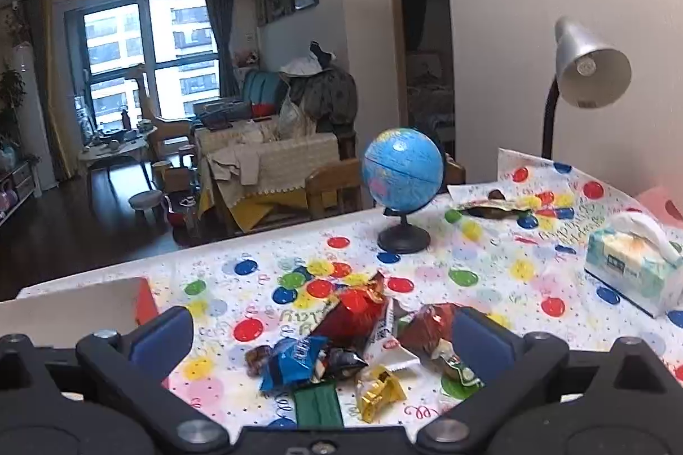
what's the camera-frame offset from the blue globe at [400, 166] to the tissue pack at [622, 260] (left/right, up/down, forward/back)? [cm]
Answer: Right: 31.2 centimetres; down: 14.1 centimetres; back: 15.2 centimetres.
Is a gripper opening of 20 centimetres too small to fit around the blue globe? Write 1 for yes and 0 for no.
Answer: 0
